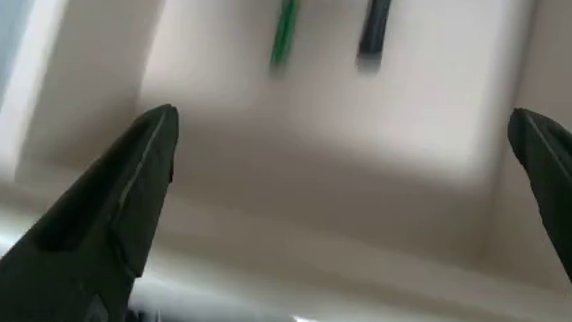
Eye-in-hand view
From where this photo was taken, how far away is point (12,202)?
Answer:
roughly 249 mm
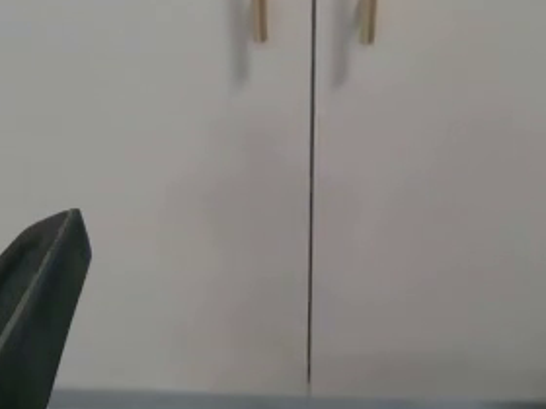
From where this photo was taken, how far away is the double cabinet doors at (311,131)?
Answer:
roughly 572 mm
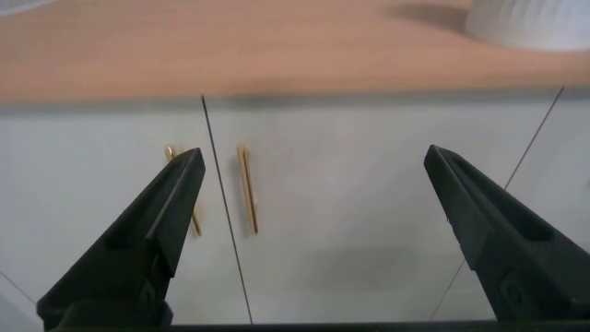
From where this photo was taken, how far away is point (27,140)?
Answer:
roughly 345 mm
